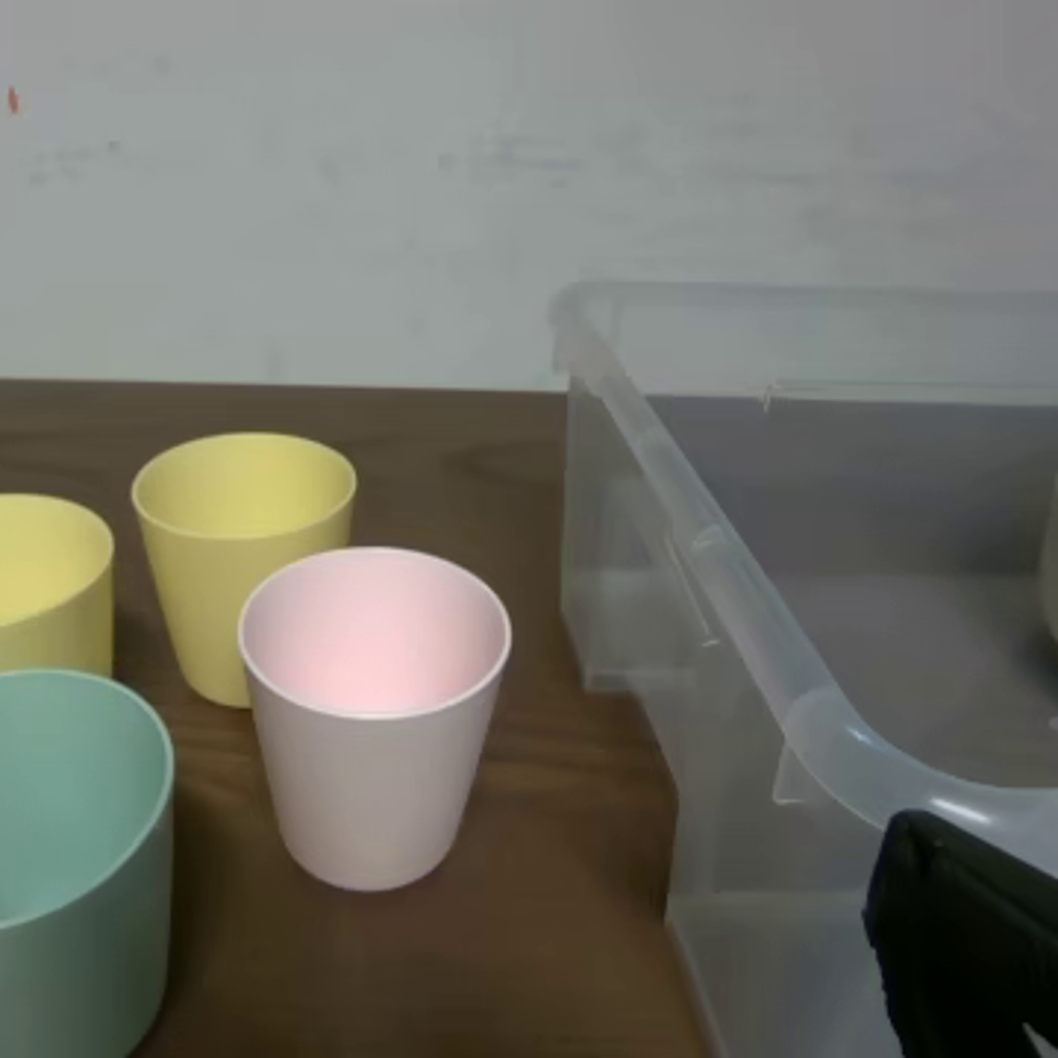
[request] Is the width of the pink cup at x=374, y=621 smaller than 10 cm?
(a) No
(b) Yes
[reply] b
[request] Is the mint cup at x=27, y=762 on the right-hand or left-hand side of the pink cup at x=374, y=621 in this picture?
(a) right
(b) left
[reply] b
